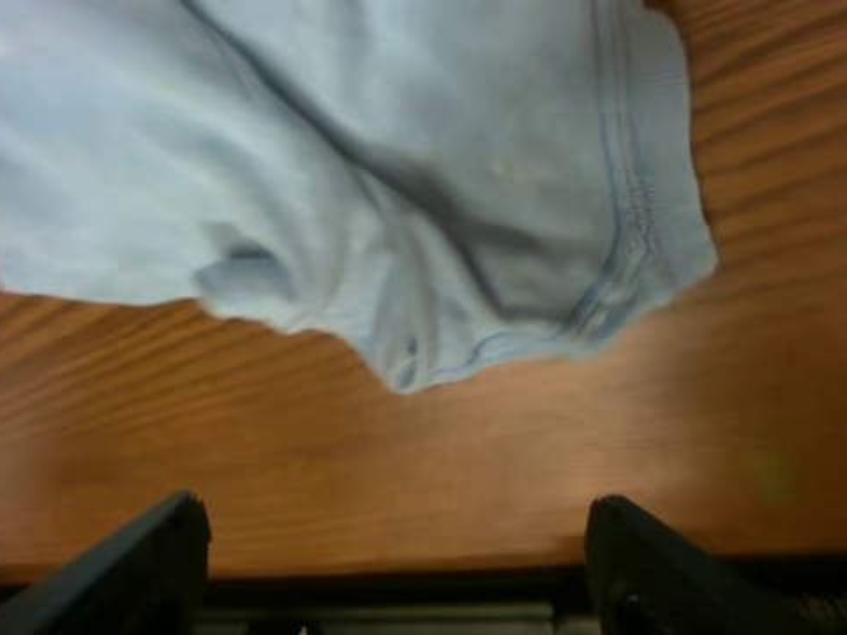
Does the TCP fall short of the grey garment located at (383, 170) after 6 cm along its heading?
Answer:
yes
